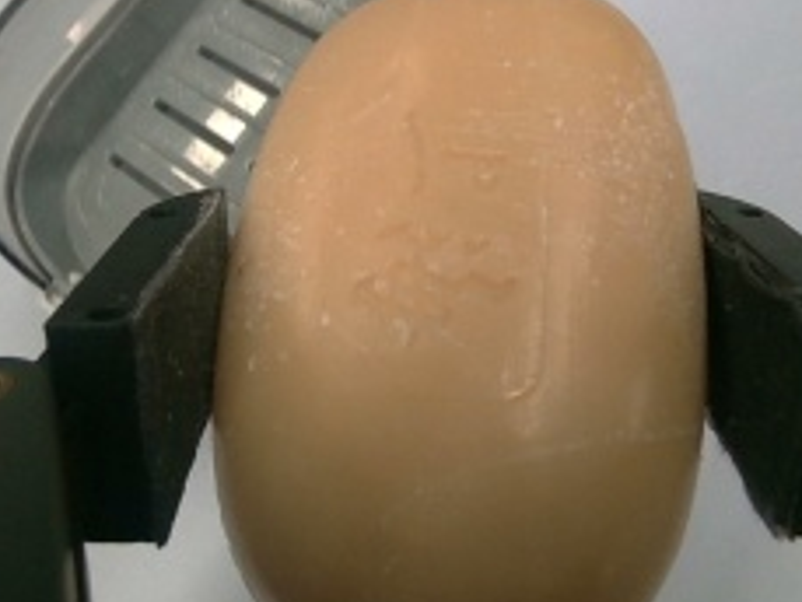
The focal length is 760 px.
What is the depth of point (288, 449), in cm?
8.2
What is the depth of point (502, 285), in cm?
8.0
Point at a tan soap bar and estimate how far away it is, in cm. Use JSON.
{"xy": [457, 407], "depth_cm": 7.7}
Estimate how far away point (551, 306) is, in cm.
7.9
